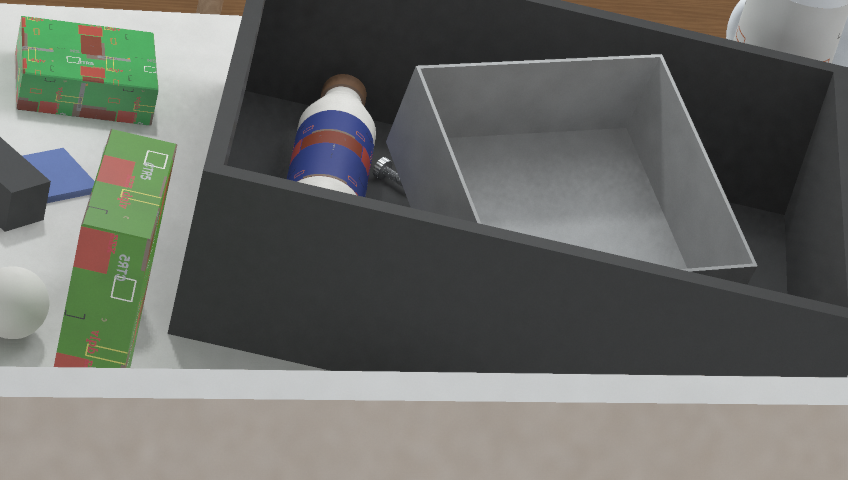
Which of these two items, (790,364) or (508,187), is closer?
(790,364)

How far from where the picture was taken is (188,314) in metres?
1.906

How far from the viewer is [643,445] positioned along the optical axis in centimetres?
140.9

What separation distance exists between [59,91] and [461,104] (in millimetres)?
264

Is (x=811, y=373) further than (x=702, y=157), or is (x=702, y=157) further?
(x=702, y=157)

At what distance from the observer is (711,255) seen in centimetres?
202.0

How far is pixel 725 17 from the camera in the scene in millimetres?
4009

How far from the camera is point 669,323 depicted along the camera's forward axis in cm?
188.3

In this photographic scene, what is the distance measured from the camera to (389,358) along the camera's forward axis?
191.2 cm

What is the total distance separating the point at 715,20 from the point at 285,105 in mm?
1912

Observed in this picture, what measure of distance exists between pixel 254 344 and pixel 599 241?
0.851 ft

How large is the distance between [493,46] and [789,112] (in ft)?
0.668

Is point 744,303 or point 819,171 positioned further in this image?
point 819,171

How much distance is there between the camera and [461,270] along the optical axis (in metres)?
1.874

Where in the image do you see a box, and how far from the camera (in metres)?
[115, 253], 1.688 metres

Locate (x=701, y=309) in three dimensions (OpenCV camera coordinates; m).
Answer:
(0.164, 0.041, 1.876)

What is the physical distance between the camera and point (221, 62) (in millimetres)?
2184

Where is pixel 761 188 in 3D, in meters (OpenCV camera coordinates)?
(0.230, -0.035, 2.166)
